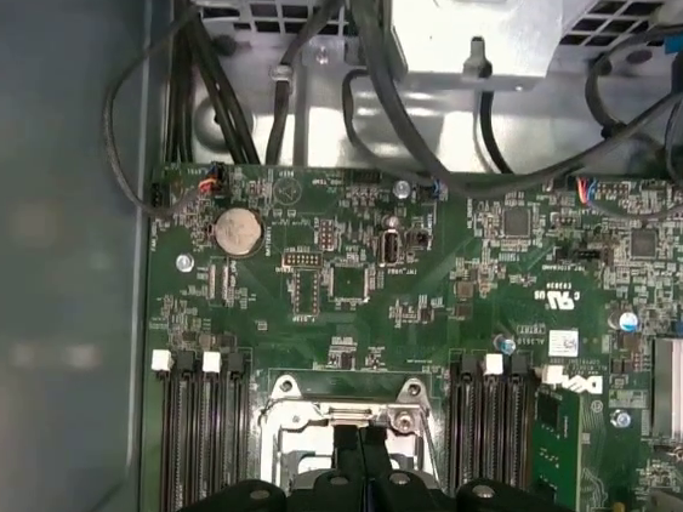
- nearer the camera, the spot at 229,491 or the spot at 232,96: the spot at 229,491
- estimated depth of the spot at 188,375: 19.6 centimetres
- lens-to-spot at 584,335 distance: 21.5 centimetres
